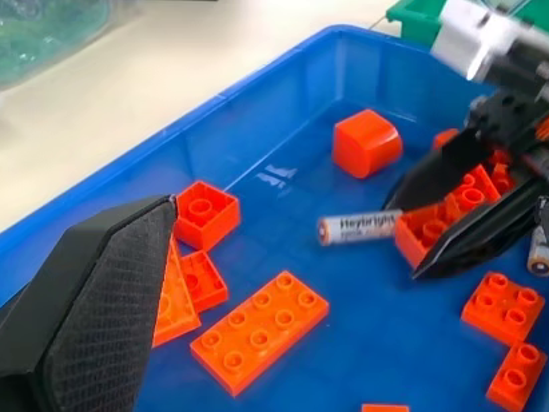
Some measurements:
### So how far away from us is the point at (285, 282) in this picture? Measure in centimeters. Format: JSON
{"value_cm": 25.3}

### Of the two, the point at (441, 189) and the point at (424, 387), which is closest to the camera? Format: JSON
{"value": "point at (424, 387)"}

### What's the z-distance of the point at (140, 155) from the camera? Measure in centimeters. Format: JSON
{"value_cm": 25.8}

